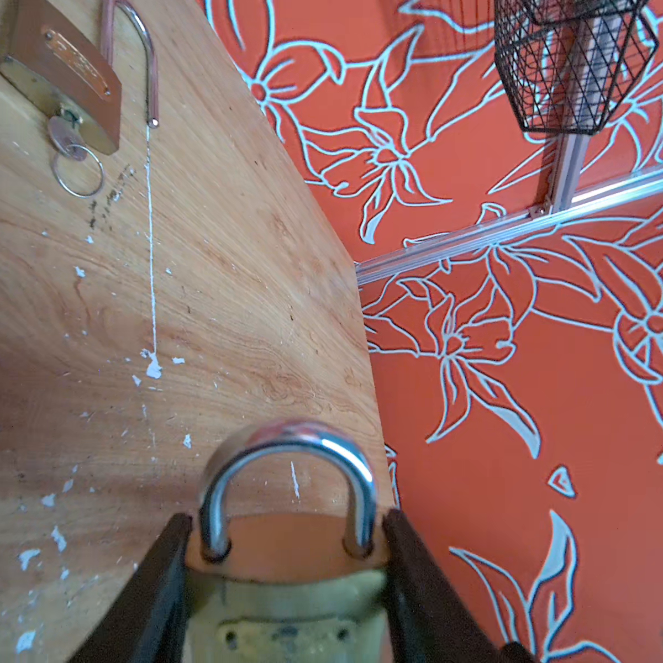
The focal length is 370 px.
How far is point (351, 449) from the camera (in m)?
0.077
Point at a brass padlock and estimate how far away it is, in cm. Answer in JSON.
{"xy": [283, 581], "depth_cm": 7.0}
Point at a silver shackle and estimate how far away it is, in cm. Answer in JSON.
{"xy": [305, 436], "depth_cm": 7.5}
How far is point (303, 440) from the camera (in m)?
0.074
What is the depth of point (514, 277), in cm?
72.3
